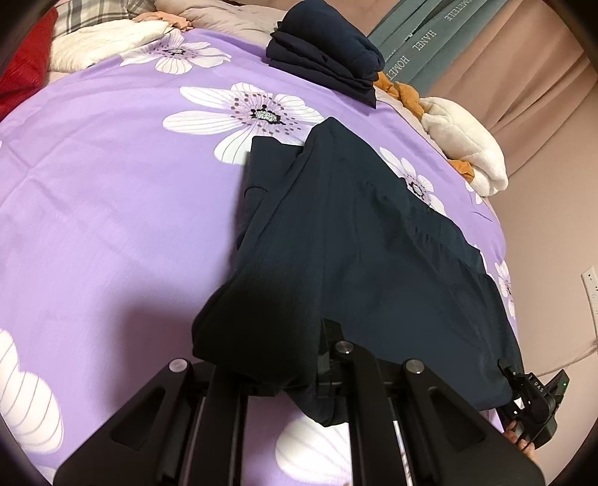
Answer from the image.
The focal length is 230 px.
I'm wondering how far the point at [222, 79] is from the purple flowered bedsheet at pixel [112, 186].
Approx. 273 mm
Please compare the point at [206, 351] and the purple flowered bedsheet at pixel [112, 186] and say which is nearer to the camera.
The point at [206, 351]
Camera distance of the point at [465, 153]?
Approx. 619 mm
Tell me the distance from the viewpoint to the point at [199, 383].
Approx. 65 mm
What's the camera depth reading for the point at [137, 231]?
Approx. 133 mm
